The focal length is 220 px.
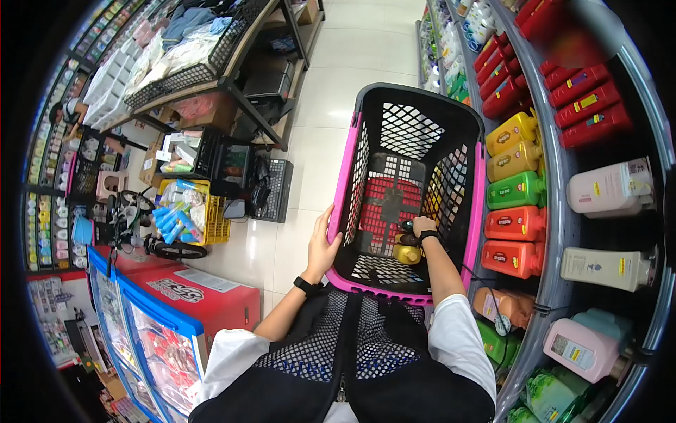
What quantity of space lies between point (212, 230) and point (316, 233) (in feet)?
3.589

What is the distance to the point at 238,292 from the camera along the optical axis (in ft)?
3.739

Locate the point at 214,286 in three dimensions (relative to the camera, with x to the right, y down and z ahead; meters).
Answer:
(-0.867, 0.425, 1.114)

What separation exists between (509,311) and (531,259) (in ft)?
0.471

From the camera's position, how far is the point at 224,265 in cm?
142.9

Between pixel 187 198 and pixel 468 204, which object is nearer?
pixel 468 204

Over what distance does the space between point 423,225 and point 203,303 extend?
1093 mm

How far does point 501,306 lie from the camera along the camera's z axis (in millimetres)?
426

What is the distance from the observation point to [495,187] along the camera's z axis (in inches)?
21.13

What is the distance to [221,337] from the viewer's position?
312 mm

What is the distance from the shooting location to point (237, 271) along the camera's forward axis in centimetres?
140.8

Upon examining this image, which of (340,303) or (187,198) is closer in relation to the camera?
(340,303)

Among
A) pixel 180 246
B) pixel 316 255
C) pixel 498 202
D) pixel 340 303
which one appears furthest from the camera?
pixel 180 246

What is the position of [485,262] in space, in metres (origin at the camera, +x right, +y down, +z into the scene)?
(0.400, 0.131, 0.544)

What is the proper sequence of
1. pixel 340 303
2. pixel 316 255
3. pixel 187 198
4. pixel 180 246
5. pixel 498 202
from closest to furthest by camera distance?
1. pixel 340 303
2. pixel 316 255
3. pixel 498 202
4. pixel 187 198
5. pixel 180 246

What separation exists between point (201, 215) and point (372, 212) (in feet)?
3.381

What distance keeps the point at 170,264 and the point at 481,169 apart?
1.823 metres

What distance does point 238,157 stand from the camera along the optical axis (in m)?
2.068

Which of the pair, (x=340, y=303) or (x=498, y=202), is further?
(x=498, y=202)

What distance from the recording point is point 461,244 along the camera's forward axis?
0.525 metres

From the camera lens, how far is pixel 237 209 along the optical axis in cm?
116.8

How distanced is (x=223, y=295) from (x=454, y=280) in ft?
3.904

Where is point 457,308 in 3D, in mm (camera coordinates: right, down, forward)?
(182, 155, 318)
